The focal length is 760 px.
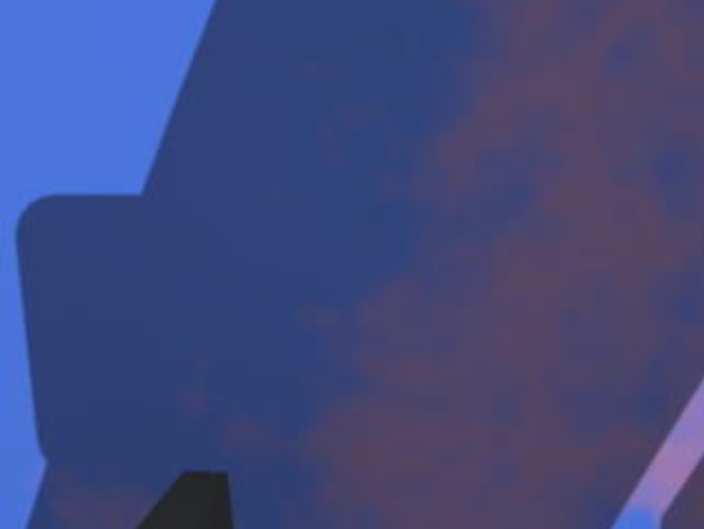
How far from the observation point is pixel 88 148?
118 millimetres

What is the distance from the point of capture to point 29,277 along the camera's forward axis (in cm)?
12.3

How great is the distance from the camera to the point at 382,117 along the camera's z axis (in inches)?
4.40

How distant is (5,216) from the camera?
121 millimetres

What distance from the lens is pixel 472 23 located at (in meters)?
0.11

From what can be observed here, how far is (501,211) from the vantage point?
0.11m

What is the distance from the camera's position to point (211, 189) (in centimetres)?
11.7

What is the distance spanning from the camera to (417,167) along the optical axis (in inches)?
4.44

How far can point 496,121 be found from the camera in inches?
4.33
